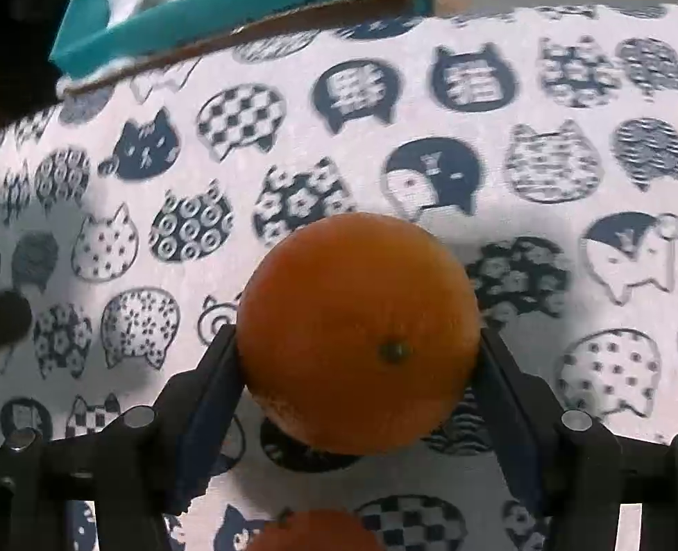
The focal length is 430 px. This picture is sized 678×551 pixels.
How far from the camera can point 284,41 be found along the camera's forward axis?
18.0 cm

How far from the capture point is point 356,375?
9.2cm

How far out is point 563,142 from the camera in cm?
15.5

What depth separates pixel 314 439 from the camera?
10.3 centimetres

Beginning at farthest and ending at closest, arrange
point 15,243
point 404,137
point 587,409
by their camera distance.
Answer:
point 15,243
point 404,137
point 587,409

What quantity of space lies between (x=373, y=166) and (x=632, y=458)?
139 millimetres

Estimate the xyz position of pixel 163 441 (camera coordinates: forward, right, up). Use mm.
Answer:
(74, -34, -33)

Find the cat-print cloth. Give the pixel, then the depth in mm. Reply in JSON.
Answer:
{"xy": [619, 209], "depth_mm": 145}

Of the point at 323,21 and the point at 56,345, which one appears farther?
the point at 323,21

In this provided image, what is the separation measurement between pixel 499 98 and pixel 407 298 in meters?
0.115

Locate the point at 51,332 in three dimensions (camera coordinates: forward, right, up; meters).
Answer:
(0.177, -0.142, -0.032)

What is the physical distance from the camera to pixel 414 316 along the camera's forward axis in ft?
0.307

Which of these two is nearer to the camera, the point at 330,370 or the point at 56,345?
the point at 330,370

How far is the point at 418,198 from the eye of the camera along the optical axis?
0.164 meters

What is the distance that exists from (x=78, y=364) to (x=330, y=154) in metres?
0.150

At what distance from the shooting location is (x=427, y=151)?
165mm

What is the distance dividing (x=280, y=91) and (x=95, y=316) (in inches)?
5.26

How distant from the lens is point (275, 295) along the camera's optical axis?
0.100 m
